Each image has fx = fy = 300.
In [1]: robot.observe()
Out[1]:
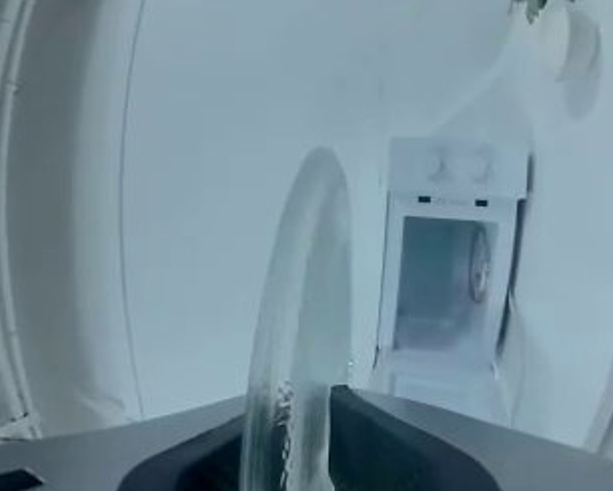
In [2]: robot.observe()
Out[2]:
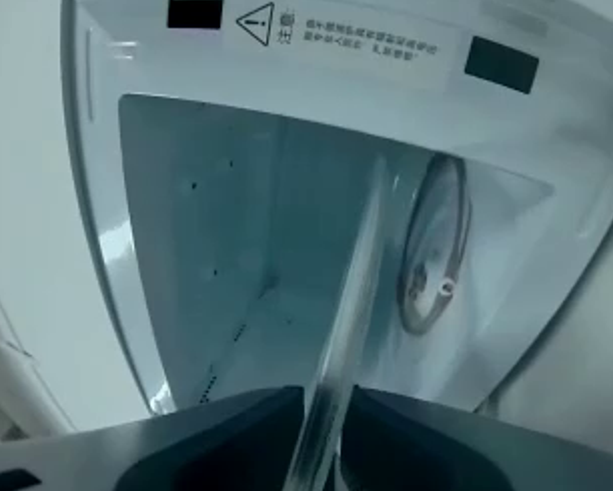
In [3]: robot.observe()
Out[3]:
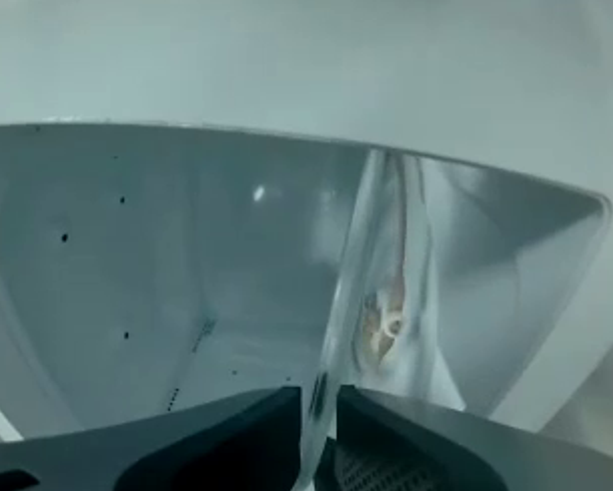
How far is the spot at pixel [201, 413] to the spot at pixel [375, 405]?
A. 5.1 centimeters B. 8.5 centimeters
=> A
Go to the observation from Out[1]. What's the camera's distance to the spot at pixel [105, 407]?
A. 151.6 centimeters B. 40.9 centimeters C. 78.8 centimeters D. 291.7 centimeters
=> A
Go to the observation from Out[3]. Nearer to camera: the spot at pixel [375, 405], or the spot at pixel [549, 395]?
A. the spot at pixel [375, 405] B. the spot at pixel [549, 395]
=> B
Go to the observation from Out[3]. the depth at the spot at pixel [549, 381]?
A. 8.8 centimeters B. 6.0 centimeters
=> B
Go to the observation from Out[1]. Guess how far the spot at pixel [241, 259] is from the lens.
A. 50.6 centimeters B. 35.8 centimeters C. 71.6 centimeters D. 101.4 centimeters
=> D
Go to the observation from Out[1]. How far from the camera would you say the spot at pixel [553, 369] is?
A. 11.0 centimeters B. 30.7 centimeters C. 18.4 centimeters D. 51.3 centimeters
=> B
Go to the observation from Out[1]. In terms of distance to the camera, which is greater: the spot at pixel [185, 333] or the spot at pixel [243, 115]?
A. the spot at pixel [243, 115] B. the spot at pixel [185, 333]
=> B
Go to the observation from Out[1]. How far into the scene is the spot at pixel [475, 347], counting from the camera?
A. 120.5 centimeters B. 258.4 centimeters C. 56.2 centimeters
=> C
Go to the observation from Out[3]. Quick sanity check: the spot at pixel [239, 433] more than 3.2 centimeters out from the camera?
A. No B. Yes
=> B
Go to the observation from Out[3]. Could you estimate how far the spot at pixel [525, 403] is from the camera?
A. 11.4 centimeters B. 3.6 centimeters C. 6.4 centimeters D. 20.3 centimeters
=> C
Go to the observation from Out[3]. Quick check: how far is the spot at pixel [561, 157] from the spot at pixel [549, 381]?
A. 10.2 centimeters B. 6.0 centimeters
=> B
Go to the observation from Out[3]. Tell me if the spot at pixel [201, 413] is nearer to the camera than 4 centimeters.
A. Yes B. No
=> B
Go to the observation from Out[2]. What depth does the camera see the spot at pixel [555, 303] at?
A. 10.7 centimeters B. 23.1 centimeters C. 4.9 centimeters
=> A
